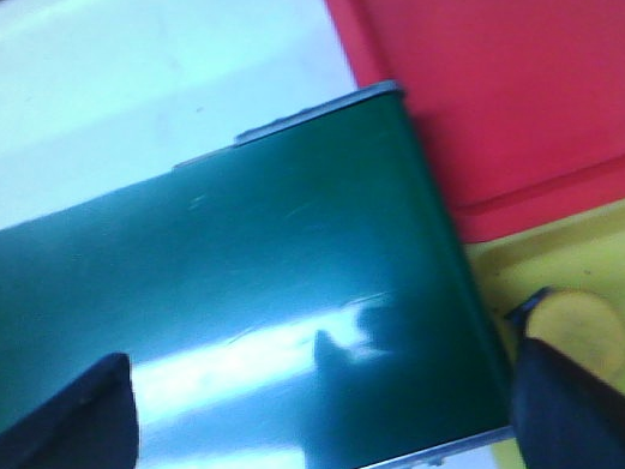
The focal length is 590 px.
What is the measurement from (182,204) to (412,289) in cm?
10.9

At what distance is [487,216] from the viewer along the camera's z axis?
28.7 centimetres

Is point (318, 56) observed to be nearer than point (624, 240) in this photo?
No

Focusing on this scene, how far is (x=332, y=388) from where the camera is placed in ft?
0.81

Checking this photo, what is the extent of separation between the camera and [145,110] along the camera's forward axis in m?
0.36

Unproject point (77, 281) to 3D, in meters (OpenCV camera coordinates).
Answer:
(-0.106, 0.021, 0.270)

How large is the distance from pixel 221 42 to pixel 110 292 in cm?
17.2

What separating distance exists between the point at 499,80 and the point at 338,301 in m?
0.16

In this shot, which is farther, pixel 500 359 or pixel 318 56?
pixel 318 56

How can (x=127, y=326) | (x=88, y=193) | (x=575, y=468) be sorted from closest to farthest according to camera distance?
(x=575, y=468) < (x=127, y=326) < (x=88, y=193)

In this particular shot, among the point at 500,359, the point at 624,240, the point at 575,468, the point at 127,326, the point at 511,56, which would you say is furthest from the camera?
the point at 511,56

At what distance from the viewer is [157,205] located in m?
0.27

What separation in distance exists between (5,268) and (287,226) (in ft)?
0.43

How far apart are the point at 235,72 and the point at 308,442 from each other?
217 mm

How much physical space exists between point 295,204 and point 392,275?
2.07 inches

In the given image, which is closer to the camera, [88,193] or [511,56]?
[511,56]

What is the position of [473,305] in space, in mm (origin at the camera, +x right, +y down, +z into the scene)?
(67, 29, 246)

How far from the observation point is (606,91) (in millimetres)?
317

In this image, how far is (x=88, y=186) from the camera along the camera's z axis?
1.166ft

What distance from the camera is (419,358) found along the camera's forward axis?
0.24 meters

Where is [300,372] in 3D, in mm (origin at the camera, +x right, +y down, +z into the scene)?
(-5, 58, 250)

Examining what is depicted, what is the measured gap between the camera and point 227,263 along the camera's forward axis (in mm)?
262

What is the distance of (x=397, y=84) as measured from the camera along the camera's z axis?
0.868 feet
